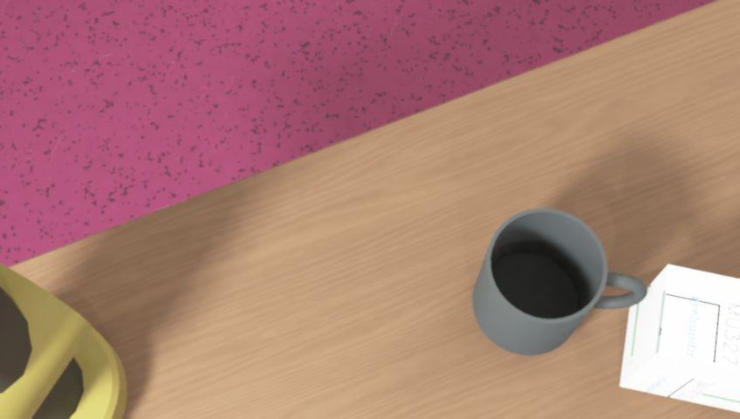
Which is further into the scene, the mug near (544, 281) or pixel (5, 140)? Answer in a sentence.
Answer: In this photo, of the mug near (544, 281) and pixel (5, 140), the more distant one is pixel (5, 140).
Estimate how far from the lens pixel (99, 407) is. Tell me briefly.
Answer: The depth of pixel (99, 407) is 708 mm.
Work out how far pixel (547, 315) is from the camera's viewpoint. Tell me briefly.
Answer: The distance between the lens and pixel (547, 315) is 767 mm.
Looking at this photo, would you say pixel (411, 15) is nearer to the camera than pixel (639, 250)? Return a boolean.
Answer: false
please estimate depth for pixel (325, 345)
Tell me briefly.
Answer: The z-distance from the camera to pixel (325, 345) is 761 mm.
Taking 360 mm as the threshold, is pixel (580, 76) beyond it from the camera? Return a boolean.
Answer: true
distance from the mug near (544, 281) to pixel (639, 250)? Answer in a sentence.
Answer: The actual distance between the mug near (544, 281) and pixel (639, 250) is close to 81 mm.
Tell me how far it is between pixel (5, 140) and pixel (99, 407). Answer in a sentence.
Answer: A string stretched from pixel (5, 140) to pixel (99, 407) would measure 1130 mm.
